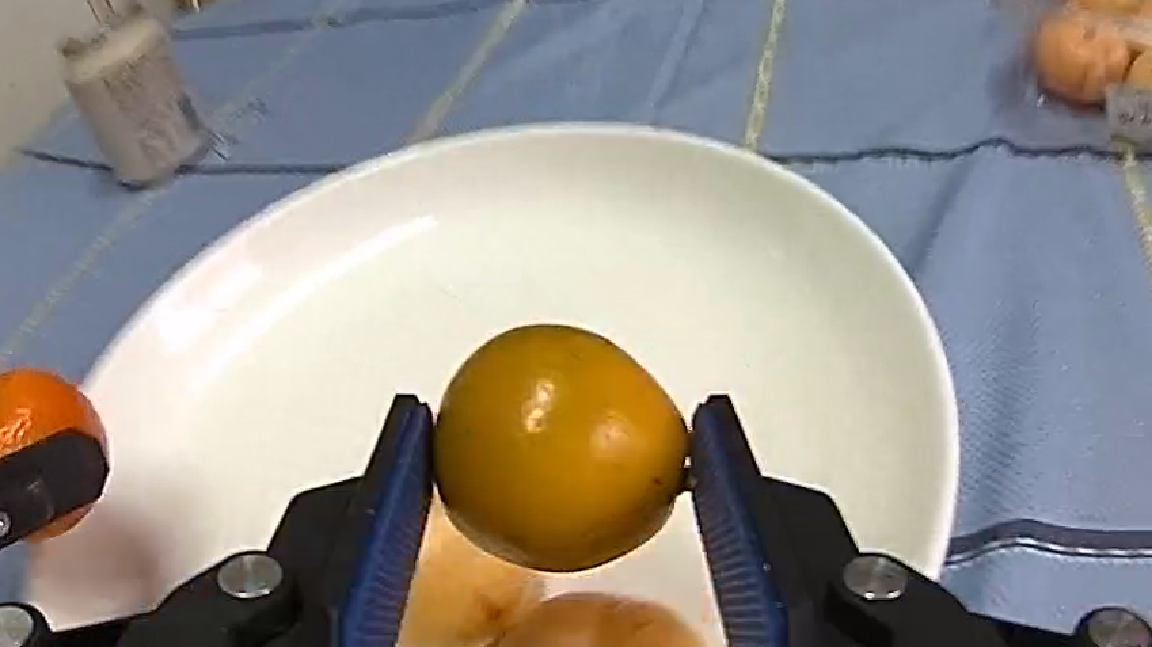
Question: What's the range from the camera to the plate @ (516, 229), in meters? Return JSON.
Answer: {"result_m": 0.299}

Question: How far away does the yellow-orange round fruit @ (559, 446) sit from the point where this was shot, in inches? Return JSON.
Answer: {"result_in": 4.2}

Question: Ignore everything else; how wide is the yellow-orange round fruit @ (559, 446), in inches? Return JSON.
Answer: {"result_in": 1.4}

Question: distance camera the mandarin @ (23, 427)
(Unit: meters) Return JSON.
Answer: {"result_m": 0.170}

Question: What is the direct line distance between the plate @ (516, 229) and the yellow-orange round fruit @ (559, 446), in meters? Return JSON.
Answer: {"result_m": 0.194}

